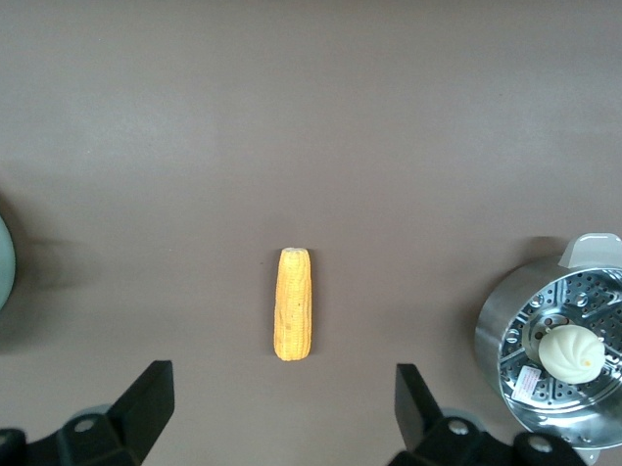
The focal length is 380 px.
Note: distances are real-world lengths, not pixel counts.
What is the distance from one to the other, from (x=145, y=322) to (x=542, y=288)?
21.23 inches

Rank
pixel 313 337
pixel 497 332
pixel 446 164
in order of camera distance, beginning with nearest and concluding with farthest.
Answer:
pixel 497 332 < pixel 446 164 < pixel 313 337

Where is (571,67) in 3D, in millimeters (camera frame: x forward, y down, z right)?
(493, -219, 343)

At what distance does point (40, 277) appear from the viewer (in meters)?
0.56

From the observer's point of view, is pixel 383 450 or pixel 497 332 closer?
pixel 497 332

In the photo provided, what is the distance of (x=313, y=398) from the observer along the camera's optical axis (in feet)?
1.88

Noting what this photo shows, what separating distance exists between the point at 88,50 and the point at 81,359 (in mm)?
447

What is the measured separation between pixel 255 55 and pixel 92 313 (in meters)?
0.44

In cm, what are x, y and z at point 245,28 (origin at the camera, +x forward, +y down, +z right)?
(49.9, -27.0, -8.7)

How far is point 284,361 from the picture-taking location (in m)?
0.56

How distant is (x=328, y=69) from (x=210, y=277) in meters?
0.33

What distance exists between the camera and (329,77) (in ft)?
1.66

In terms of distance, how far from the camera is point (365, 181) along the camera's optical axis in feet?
1.72

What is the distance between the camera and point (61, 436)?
10.0cm

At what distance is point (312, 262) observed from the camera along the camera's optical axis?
1.776 feet

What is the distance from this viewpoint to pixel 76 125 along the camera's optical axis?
0.52 m

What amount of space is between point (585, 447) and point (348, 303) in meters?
0.36

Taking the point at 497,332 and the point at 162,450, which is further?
the point at 162,450

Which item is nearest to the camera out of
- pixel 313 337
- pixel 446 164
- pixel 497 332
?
pixel 497 332

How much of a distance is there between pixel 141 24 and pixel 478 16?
44.3 centimetres

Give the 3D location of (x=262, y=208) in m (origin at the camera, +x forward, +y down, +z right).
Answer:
(0.532, -0.035, -0.068)

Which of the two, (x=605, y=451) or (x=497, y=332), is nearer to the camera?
(x=497, y=332)

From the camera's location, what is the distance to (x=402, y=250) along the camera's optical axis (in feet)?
1.75
